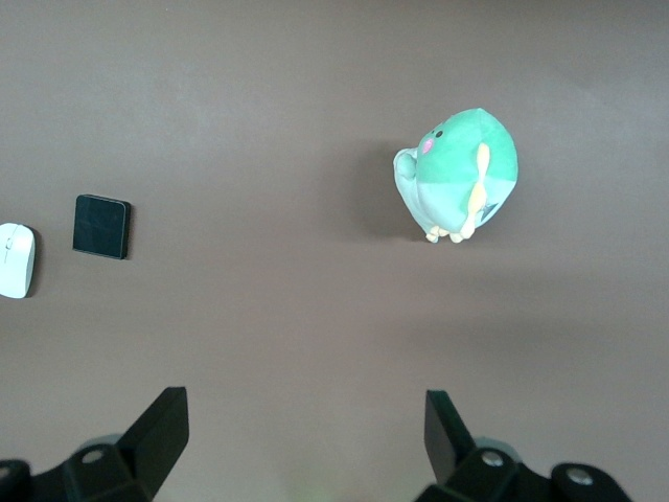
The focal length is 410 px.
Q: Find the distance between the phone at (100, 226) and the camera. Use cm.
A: 57.9 cm
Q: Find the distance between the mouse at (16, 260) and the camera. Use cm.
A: 58.6 cm
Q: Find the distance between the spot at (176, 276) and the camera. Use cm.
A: 60.0 cm
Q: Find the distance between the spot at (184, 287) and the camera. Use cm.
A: 60.2 cm
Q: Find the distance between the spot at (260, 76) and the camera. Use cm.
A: 54.9 cm
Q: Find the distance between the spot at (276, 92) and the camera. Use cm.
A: 55.2 cm
